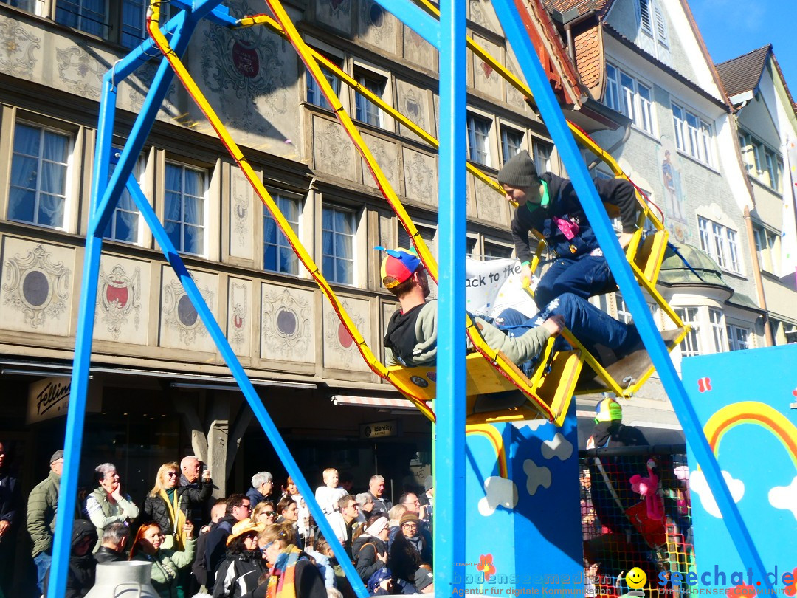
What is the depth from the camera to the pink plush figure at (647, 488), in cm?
441.4
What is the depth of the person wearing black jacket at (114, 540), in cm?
616.4
